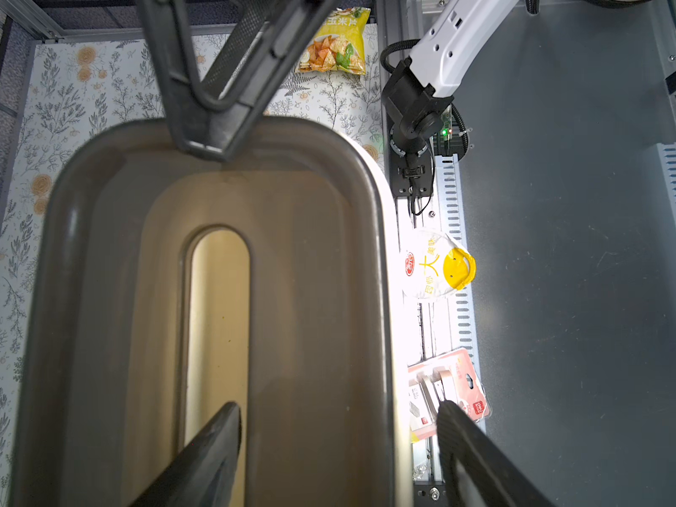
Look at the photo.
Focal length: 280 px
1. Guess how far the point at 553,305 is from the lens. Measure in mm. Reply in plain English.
Relative to the camera, the point at 553,305 sits at a depth of 454 mm.
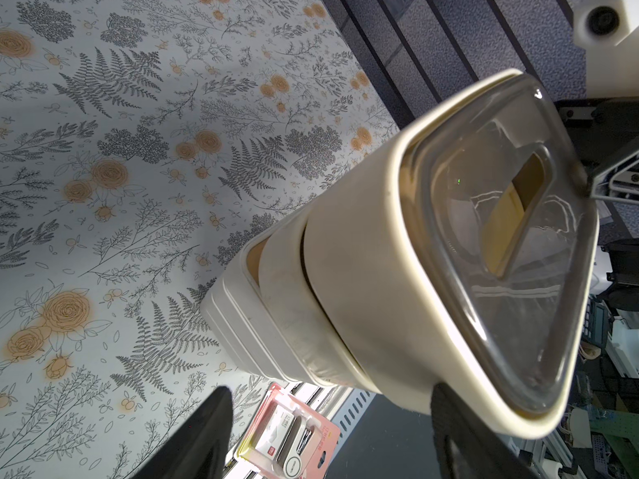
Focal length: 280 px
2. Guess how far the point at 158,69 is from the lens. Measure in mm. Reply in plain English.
Relative to the camera, the point at 158,69 sits at a depth of 464 mm.
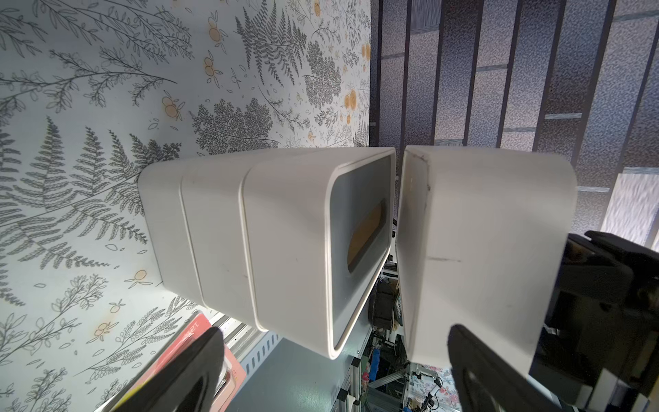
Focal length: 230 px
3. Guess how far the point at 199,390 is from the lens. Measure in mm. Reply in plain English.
Relative to the camera, the point at 199,390 sits at a depth of 81 mm.
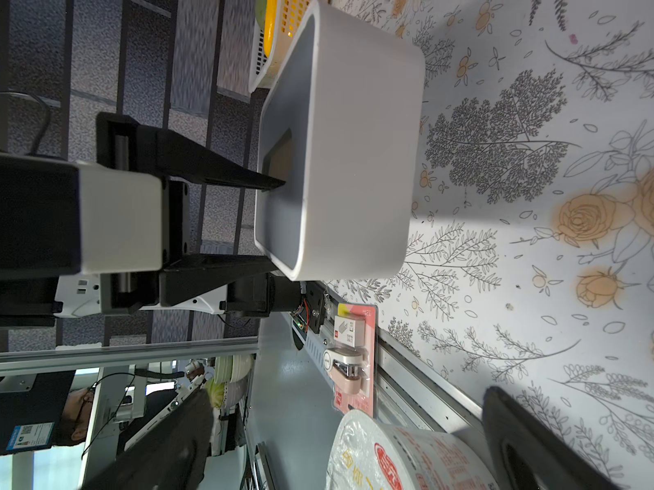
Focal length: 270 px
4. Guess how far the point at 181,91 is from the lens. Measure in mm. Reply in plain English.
Relative to the camera, the point at 181,91 sits at a depth of 665 mm.
